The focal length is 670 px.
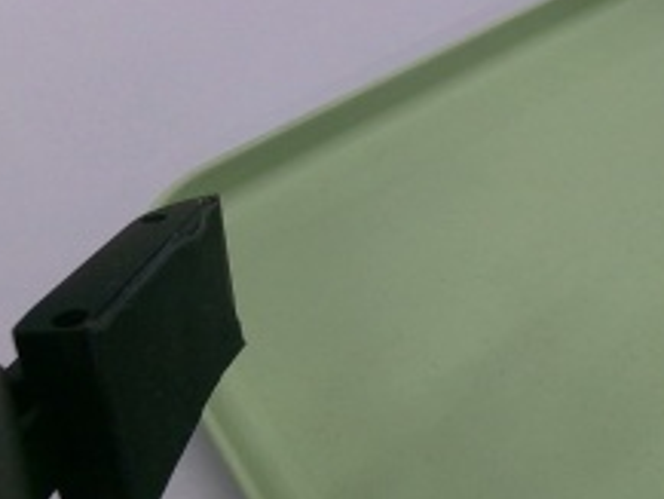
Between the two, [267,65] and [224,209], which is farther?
[267,65]

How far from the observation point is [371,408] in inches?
6.39

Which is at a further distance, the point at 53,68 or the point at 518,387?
the point at 53,68

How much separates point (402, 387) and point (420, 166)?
7.2 centimetres

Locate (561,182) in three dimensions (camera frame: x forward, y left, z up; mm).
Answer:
(196, -70, 21)

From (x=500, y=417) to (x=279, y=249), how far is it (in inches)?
3.02

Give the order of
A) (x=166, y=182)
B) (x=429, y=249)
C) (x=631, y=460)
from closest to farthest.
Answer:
1. (x=631, y=460)
2. (x=429, y=249)
3. (x=166, y=182)

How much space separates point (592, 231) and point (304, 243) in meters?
0.083

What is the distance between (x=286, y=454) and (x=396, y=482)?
2.7cm

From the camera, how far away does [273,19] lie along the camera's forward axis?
0.835ft

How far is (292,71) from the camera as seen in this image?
0.778 ft

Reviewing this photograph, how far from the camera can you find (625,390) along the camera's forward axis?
15.7 centimetres

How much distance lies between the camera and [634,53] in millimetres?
224

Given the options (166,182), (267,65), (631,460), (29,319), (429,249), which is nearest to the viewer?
(29,319)

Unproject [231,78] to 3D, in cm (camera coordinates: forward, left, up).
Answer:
(23.8, 3.4, 5.9)

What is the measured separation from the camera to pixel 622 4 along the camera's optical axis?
0.781ft

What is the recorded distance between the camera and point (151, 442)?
0.276 ft

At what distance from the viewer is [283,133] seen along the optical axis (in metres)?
0.205

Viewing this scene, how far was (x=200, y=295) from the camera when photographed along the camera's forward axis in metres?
0.100

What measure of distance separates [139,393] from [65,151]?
163 millimetres

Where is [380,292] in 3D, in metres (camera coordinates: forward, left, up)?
(0.180, -0.014, -0.012)

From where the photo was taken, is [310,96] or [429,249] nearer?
[429,249]

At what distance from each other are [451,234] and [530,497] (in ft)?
0.248
